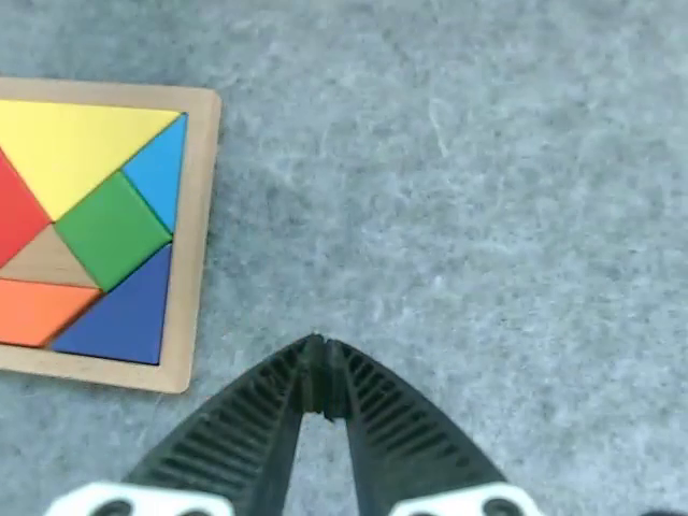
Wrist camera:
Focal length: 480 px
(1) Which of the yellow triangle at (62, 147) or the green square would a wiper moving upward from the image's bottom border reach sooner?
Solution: the green square
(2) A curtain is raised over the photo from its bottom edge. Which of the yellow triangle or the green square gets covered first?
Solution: the green square
